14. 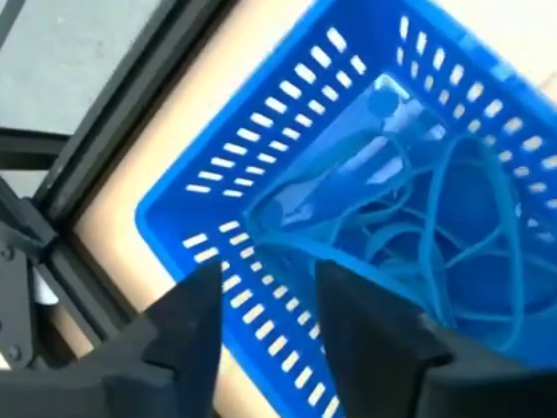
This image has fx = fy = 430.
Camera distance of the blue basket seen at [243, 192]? about 18.6 centimetres
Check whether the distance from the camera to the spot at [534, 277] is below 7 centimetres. nope
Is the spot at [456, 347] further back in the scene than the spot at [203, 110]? nope
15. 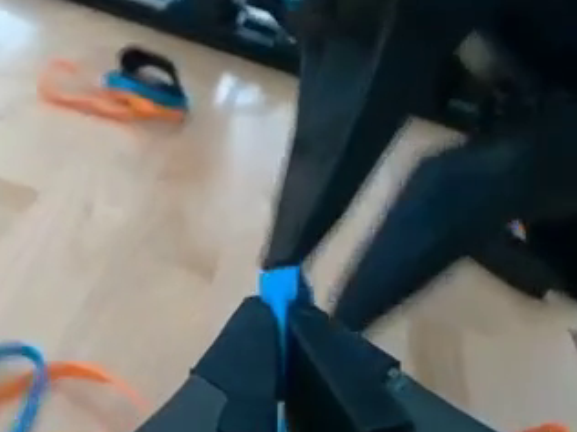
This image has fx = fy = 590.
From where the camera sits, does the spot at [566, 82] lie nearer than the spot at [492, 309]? yep
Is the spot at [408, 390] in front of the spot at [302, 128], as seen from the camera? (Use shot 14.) yep
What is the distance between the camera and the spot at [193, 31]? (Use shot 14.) about 18.5 centimetres
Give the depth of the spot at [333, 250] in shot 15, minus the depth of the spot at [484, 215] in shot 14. 15.6 centimetres
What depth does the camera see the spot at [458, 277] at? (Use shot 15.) about 34.0 centimetres
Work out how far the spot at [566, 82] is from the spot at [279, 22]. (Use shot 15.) about 42.2 centimetres
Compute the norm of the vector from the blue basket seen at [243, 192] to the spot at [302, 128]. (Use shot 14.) about 3.7 centimetres
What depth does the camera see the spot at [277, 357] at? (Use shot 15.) about 8.1 centimetres
